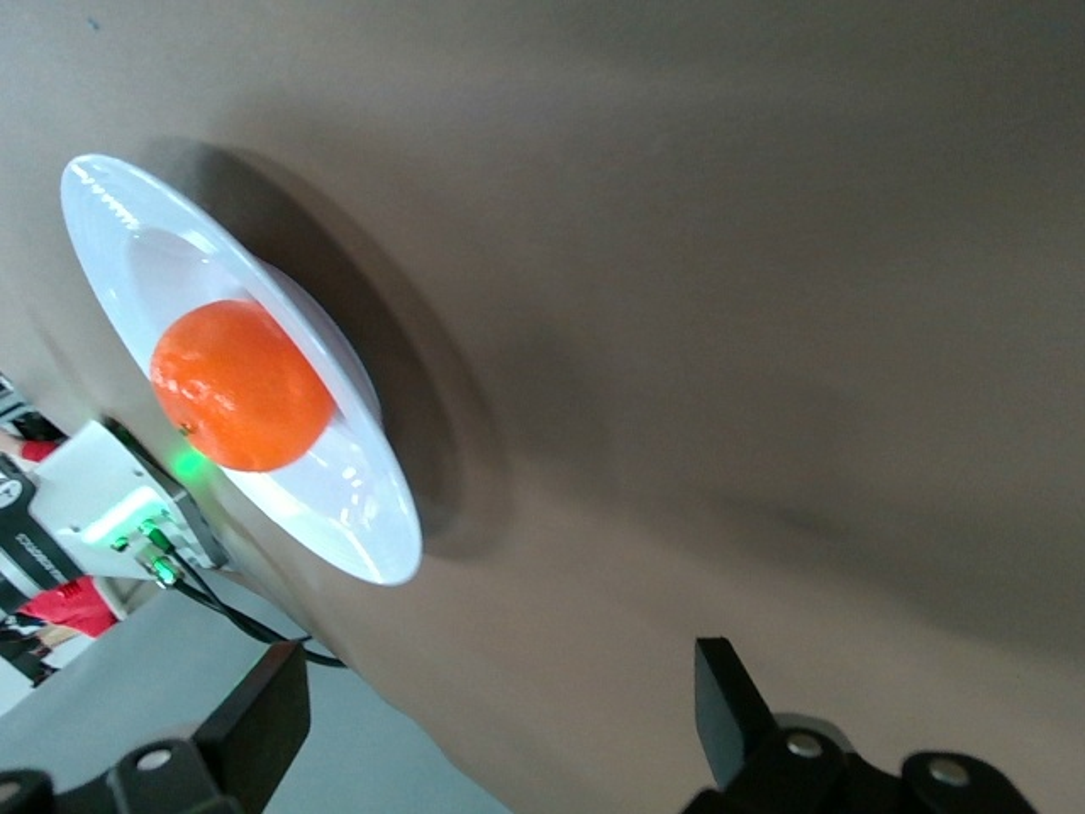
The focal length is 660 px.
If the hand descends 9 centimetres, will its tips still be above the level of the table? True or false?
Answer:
False
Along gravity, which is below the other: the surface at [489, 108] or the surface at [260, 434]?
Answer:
The one that's lower is the surface at [489, 108].
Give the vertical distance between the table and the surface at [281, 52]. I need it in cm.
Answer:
Relative to the table, the height of the surface at [281, 52] is 0 centimetres.
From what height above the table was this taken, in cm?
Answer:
The camera is 12 centimetres above the table.
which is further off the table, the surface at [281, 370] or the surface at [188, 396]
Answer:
The one that's higher is the surface at [188, 396].
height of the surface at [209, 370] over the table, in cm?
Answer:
Relative to the table, the height of the surface at [209, 370] is 5 centimetres.
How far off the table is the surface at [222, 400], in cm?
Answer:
Relative to the table, the height of the surface at [222, 400] is 5 centimetres.
